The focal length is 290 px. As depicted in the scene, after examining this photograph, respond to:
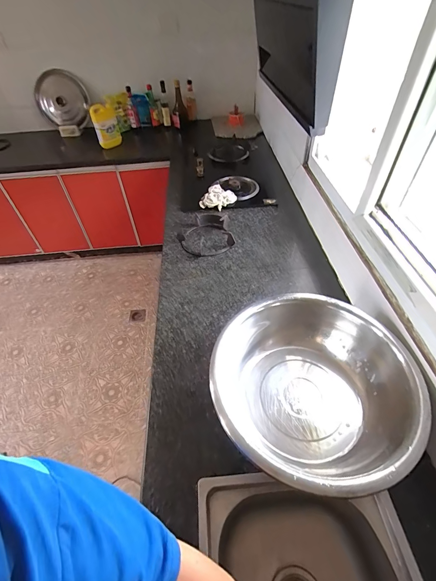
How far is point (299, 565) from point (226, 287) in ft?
2.223

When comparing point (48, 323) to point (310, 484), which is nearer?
point (310, 484)

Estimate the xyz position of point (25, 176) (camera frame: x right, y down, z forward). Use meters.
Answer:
(-1.092, -0.647, 1.624)

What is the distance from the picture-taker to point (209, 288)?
91.2 centimetres

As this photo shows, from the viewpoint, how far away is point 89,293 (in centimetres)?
190.2

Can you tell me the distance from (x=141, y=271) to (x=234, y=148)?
1.005 m

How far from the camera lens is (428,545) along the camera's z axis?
0.517m

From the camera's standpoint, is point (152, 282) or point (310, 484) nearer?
point (310, 484)

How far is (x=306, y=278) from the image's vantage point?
0.919 metres

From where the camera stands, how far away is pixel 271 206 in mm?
1196

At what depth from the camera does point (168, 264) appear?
0.990 m

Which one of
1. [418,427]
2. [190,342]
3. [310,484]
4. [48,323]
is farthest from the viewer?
[48,323]

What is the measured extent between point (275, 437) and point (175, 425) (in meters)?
0.217

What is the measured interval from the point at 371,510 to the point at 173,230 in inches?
39.14

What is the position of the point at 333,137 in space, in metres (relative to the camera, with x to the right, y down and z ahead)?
(0.417, -0.554, 1.032)

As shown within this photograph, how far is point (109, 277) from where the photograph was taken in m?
1.942

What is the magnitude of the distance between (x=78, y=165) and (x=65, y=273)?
2.543 feet

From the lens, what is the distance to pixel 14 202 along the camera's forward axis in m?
1.862

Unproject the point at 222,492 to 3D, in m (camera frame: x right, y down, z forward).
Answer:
(0.009, 0.392, 0.554)

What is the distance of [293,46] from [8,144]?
1650 mm

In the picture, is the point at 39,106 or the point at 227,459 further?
the point at 39,106

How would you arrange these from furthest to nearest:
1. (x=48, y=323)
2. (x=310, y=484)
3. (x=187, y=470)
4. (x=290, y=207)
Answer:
(x=48, y=323) > (x=290, y=207) > (x=187, y=470) > (x=310, y=484)

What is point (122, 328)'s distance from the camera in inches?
65.75
